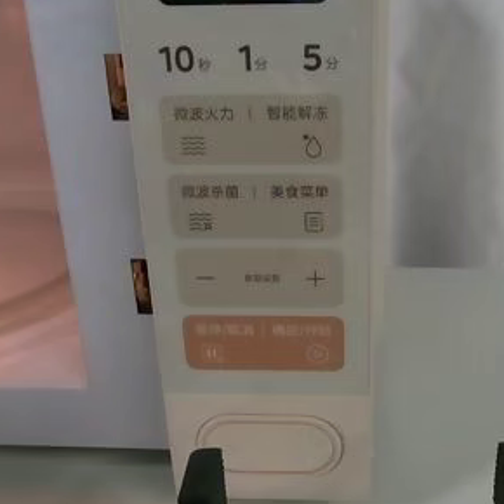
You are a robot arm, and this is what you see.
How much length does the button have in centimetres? 6 cm
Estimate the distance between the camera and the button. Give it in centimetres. 27 cm
